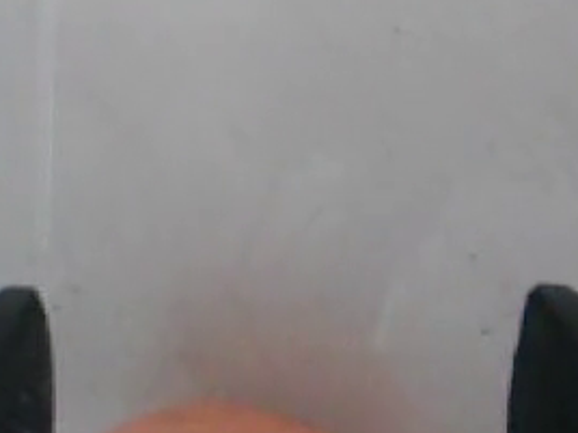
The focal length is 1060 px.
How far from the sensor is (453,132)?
0.178m

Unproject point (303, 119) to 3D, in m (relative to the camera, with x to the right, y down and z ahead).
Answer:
(0.002, -0.017, 0.181)

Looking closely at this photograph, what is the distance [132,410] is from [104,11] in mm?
73

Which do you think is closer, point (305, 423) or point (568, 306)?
point (568, 306)

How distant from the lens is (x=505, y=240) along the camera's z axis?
18.2 centimetres

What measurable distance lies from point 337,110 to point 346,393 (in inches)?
2.00

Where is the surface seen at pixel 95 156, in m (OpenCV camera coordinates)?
(-0.034, -0.011, 0.188)

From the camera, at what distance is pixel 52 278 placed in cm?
19.6

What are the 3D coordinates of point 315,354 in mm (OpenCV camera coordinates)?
(5, 24, 193)

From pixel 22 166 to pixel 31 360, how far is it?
0.088m

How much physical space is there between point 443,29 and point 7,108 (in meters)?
0.078

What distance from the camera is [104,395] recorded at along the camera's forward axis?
20.1cm

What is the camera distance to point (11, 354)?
101 millimetres

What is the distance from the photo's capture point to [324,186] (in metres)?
0.184

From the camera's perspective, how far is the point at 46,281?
19.6cm

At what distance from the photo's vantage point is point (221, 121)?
183 mm

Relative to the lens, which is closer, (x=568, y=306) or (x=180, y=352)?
(x=568, y=306)

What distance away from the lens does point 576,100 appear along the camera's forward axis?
17.3 cm

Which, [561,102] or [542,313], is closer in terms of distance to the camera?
[542,313]

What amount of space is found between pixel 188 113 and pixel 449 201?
0.155 ft
